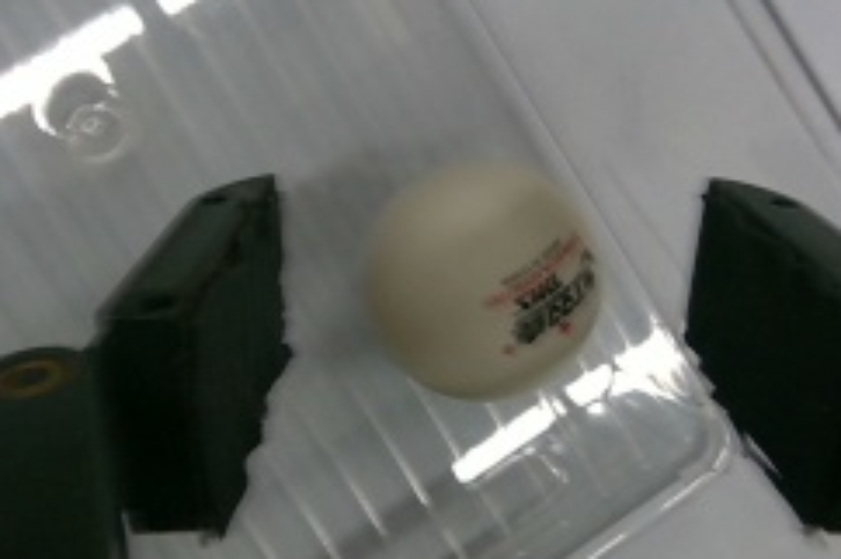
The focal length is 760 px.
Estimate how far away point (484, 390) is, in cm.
12.9
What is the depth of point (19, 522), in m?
0.05
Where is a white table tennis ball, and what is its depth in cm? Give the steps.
Pixel: (484, 282)
Edge pixels: (446, 173), (519, 390)
Apparent size = sqrt((519 - 446)^2 + (390 - 173)^2) = 229 px
Actual size ≈ 3.9 cm
Distance from the camera = focal length * actual size / apparent size = 760 * 3.9 / 229 = 12.9 cm
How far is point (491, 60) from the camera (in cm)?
15.7
